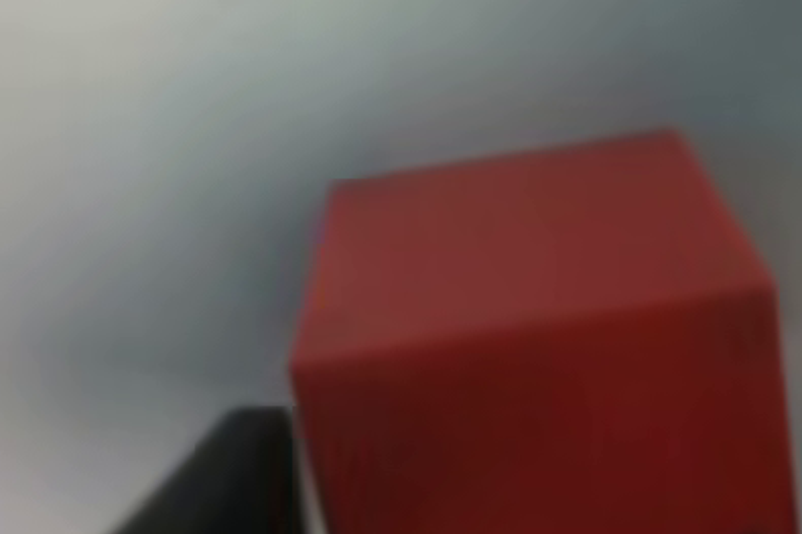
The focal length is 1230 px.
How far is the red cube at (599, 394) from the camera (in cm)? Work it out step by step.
Real span ≈ 3.9 cm
Edges: (303, 422), (782, 377)
Span in the image = √((782 - 303)² + (422 - 377)²) = 481 px
Depth = focal length · real span / span in the image = 1230 · 3.9 / 481 = 10.0 cm
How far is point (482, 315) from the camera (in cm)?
10.1
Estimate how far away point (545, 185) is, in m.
0.125
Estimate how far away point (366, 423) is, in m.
0.099
